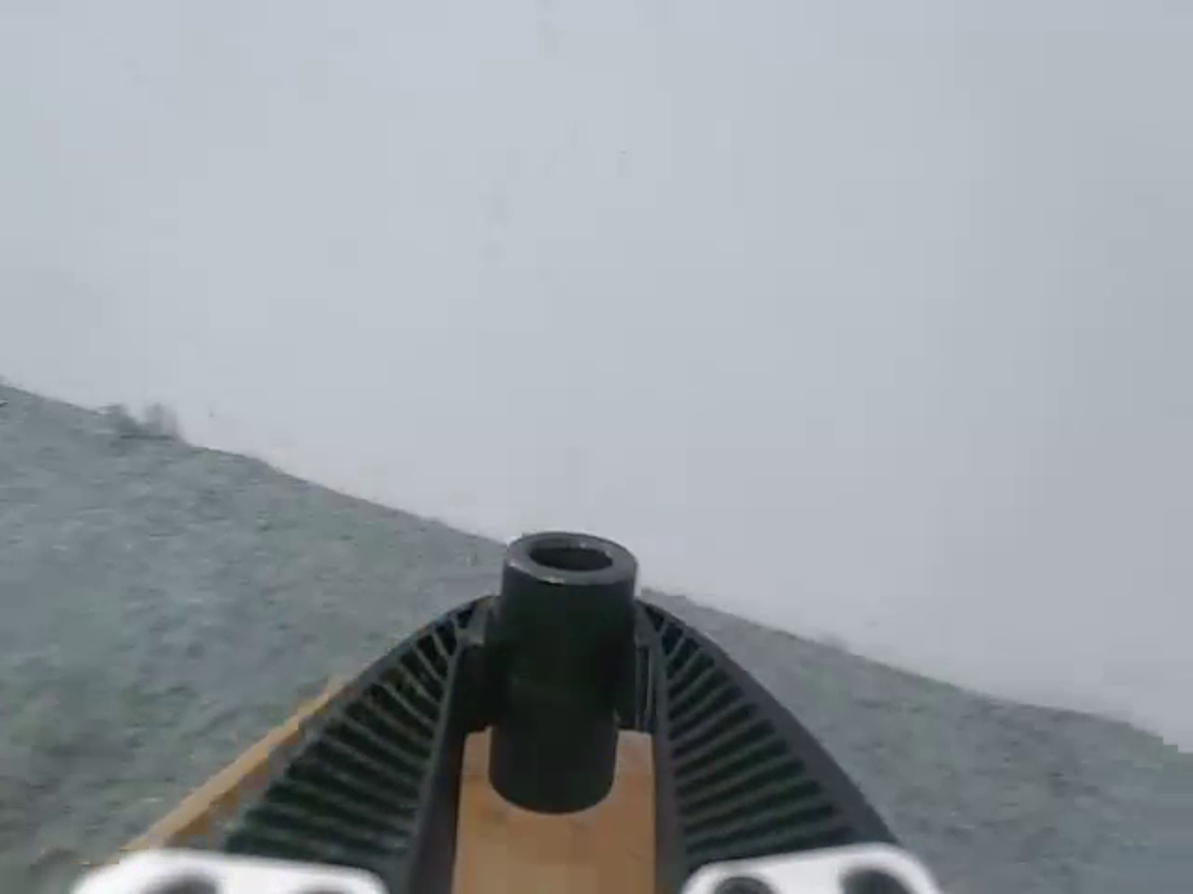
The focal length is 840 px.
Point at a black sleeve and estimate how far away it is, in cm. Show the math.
Position in the image: (562, 673)
Edges: (488, 671), (632, 673)
Span in pixels = sqrt((632 - 488)^2 + (673 - 671)^2) = 144 px
Actual span: about 1.9 cm
Distance = focal length * actual span / span in pixels = 840 * 1.9 / 144 = 11.1 cm
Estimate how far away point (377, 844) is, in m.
0.075
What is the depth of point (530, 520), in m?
0.385
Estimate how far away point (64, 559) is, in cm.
32.0
